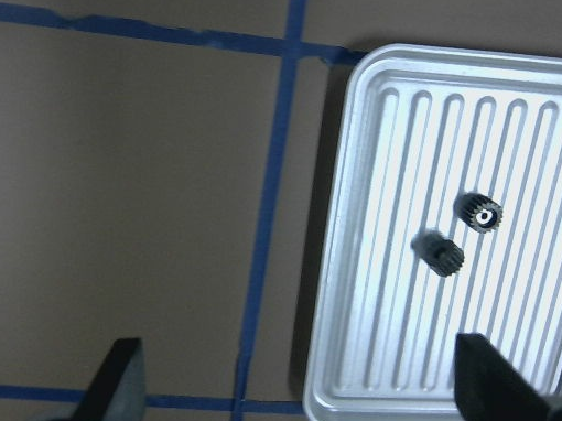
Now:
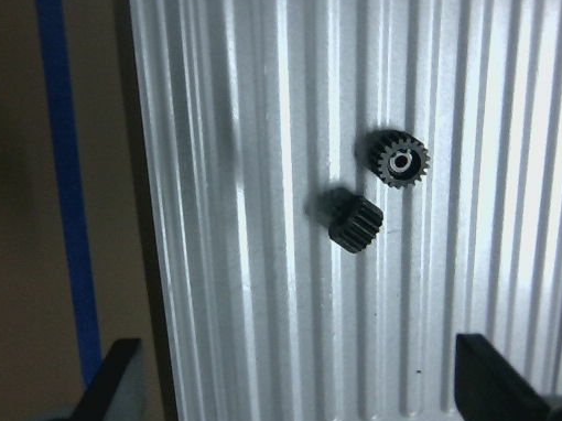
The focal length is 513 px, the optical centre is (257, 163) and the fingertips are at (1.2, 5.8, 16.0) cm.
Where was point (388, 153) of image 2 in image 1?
[478, 210]
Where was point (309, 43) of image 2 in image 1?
[439, 133]
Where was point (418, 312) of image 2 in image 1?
[471, 320]
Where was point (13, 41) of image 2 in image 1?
[257, 107]
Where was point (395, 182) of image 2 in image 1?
[478, 229]
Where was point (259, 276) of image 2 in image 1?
[375, 279]
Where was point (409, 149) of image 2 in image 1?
[491, 209]
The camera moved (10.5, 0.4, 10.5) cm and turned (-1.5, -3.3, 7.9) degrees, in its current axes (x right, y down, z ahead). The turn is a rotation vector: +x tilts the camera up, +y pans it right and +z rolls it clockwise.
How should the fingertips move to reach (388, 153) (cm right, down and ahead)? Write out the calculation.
In image 1: (478, 210)
Lens distortion: small
Corrected for the turn = (478, 210) rotated by (1.5, 3.3, -7.9) degrees = (517, 164)
Shift in x = 517 - 388 = 129 px
Pixels from centre = 517 - 257 = 260 px
Depth = (focal length * move right - pixels from centre * move ahead) / shift = (513 * 10.5 - 260 * 10.5) / 129 = (5386.5 - 2730) / 129 = 2656.5 / 129 = 20.6 cm
Right of the camera = (x - centre x) * depth / focal length = (388 - 257) * 20.6 / 513 = 5.3 cm
Down from the camera = (y - centre y) * depth / focal length = (153 - 163) * 20.6 / 513 = -0.4 cm
From the fingertips = (right, down, depth) - fingertips = (5.3, -0.4, 20.6) - (1.2, 5.8, 16.0) = (4.1, -6.2, 4.6) cm
Is that point where the fingertips would close? no
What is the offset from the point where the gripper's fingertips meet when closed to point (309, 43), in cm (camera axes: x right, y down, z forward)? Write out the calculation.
In image 1: (439, 133)
Lens distortion: small
Corrected for the turn = (439, 133) rotated by (1.5, 3.3, -7.9) degrees = (466, 91)
Shift in x = 466 - 309 = 157 px
Pixels from centre = 466 - 257 = 209 px
Depth = (focal length * move right - pixels from centre * move ahead) / shift = (513 * 10.5 - 209 * 10.5) / 157 = (5386.5 - 2194.5) / 157 = 3192 / 157 = 20.3 cm
Right of the camera = (x - centre x) * depth / focal length = (309 - 257) * 20.3 / 513 = 2.1 cm
Down from the camera = (y - centre y) * depth / focal length = (43 - 163) * 20.3 / 513 = -4.7 cm
From the fingertips = (right, down, depth) - fingertips = (2.1, -4.7, 20.3) - (1.2, 5.8, 16.0) = (0.9, -10.5, 4.3) cm
Is that point where the fingertips would close? no
